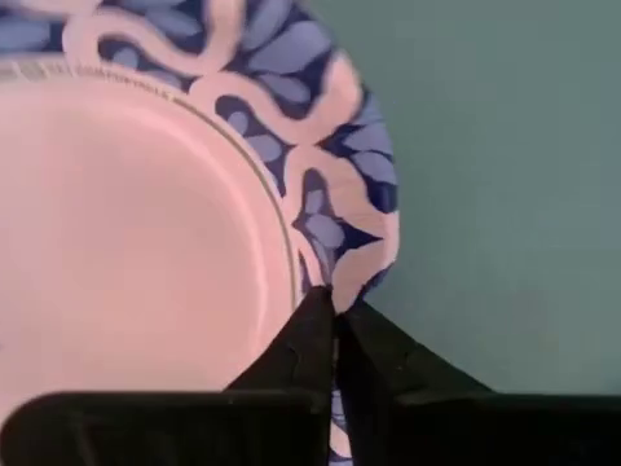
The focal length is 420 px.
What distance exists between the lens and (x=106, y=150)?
0.126 meters

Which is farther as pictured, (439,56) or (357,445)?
(439,56)

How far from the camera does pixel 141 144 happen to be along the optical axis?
0.127m

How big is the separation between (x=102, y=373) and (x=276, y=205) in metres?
0.083

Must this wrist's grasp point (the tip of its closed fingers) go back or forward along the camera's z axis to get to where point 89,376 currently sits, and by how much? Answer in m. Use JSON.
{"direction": "forward", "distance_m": 0.029}

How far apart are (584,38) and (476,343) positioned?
3.96 inches

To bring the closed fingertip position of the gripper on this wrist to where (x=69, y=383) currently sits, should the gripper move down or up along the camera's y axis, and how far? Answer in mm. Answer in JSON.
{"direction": "down", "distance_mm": 32}

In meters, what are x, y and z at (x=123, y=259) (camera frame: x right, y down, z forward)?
(-0.061, 0.009, 0.133)

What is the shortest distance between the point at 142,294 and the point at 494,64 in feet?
0.420

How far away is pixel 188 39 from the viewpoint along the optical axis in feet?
0.365

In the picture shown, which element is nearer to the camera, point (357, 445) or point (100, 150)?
point (357, 445)

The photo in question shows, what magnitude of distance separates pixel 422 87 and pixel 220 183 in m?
0.066

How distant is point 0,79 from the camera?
120 millimetres

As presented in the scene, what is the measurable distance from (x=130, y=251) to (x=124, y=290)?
13 millimetres

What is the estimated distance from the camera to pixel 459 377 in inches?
2.49

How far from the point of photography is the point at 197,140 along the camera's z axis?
0.417 ft

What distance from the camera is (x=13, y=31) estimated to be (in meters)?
0.114

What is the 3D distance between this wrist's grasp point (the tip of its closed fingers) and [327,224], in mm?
22

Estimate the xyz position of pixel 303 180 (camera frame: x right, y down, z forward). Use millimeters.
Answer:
(-2, -15, 119)

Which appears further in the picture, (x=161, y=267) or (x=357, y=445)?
(x=161, y=267)

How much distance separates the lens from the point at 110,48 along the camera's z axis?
11.6 centimetres

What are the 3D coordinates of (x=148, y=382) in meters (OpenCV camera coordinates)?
(-0.056, 0.051, 0.140)

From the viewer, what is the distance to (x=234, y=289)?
13.5 centimetres

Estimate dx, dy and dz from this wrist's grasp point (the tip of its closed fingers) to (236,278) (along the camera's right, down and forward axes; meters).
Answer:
(-0.030, -0.004, 0.025)

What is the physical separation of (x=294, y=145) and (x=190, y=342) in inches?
2.90
